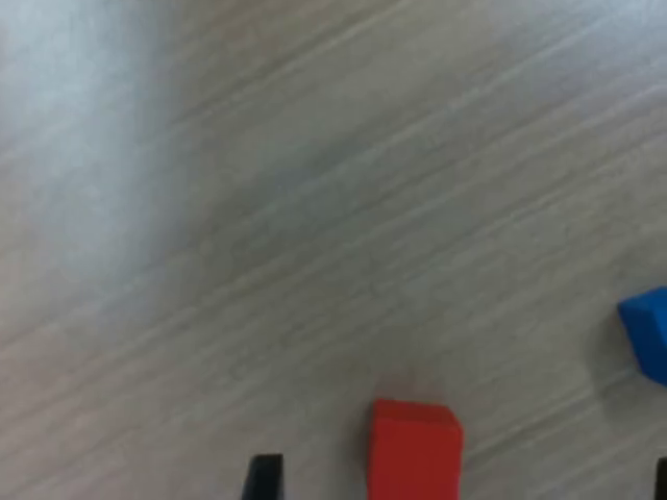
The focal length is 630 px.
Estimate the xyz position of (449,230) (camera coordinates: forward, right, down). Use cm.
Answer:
(20.9, 3.8, -0.7)

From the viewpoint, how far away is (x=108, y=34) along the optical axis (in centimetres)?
21.0

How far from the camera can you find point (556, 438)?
0.21 meters

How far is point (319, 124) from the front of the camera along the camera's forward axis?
0.687 feet

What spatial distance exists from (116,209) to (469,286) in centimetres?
11.9

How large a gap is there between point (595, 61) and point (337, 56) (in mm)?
83

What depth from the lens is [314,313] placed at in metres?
0.21

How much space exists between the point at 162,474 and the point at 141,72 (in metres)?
0.13

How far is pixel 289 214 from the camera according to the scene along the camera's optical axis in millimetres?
210

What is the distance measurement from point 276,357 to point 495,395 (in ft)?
0.24

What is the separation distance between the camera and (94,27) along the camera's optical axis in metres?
0.21

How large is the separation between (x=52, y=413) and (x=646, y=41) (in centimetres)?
22.8

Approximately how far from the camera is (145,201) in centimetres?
21.1

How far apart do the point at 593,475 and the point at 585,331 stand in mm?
47

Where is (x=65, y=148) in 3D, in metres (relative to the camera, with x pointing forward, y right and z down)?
(0.211, -0.088, -0.034)

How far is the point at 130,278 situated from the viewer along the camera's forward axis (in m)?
0.21

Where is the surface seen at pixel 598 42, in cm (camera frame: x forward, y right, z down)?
(20.7, 8.6, -6.7)

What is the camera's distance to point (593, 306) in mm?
208
